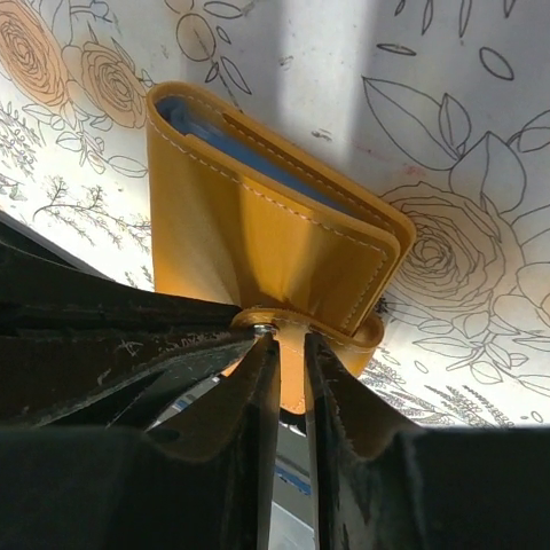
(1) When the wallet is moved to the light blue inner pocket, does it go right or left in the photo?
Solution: left
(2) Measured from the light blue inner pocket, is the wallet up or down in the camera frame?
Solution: down
